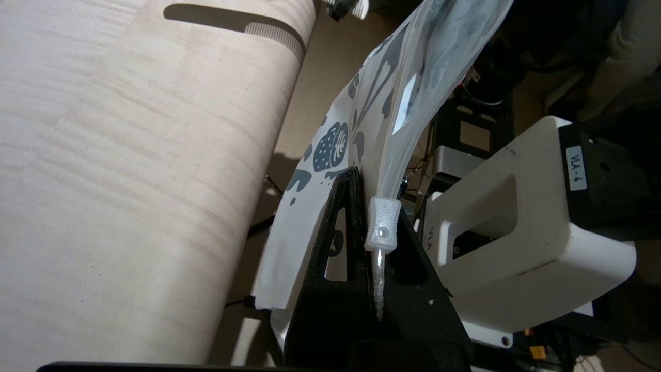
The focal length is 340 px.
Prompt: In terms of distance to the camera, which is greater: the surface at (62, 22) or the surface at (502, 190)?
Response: surface at (502, 190)

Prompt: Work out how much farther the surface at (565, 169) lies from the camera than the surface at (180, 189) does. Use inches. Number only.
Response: 1.7

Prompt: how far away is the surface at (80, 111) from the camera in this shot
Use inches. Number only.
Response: 8.6

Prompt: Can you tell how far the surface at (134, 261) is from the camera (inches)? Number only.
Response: 7.6

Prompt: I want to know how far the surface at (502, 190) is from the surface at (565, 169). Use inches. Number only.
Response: 3.5

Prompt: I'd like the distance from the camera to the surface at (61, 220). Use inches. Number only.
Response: 7.5

